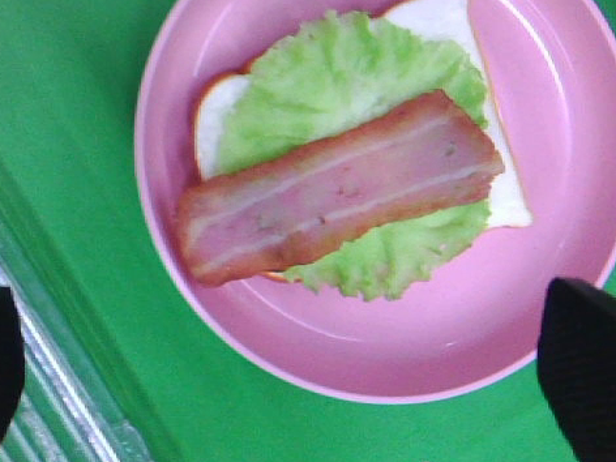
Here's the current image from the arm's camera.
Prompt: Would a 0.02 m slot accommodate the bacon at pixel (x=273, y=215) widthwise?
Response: no

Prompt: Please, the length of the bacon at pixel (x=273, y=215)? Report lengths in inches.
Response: 5.3 in

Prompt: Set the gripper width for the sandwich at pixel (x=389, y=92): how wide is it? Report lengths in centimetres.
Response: 14.1 cm

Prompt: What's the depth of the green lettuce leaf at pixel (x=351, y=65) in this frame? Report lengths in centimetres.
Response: 26.5 cm

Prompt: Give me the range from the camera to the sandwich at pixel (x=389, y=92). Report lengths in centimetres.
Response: 26.8 cm

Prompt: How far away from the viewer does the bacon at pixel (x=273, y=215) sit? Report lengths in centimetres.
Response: 26.1 cm

